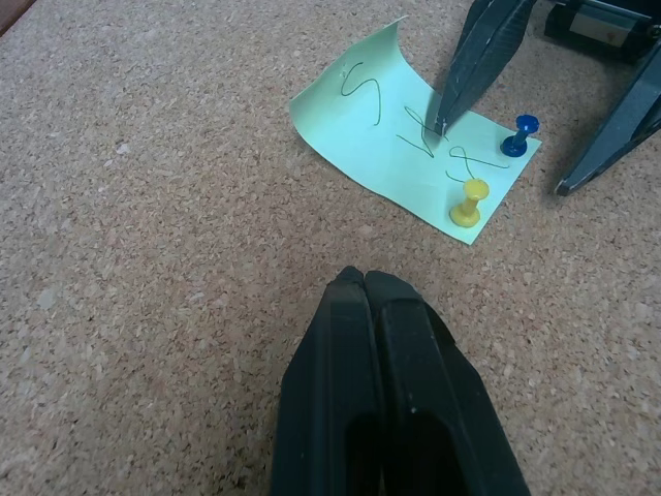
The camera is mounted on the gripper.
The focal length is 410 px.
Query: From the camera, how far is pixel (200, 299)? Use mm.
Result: 107mm from the camera.
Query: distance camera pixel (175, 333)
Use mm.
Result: 102mm.
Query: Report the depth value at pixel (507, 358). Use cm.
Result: I'd say 9.8cm.
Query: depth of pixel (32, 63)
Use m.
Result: Around 0.160m.
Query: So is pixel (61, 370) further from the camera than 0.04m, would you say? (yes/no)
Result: yes
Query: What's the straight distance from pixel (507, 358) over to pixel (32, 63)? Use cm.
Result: ~20.0cm
